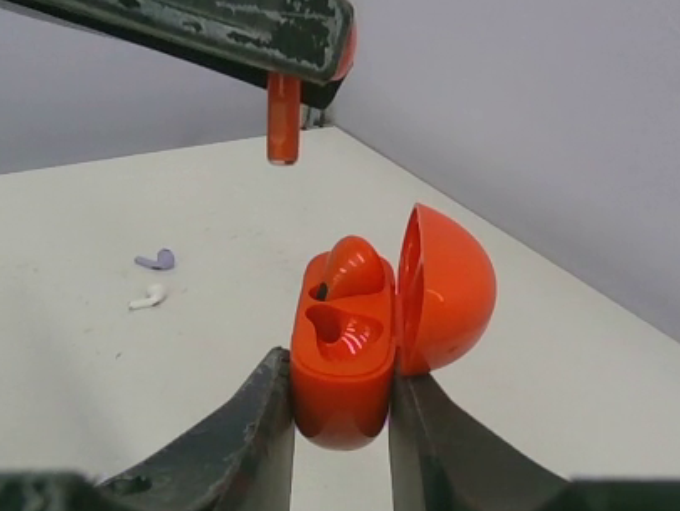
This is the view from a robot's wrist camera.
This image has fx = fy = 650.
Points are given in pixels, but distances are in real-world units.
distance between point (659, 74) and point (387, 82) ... 34.4 cm
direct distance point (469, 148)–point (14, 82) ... 49.3 cm
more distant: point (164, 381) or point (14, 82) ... Point (14, 82)
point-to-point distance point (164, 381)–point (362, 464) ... 14.3 cm
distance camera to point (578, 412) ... 47.5 cm
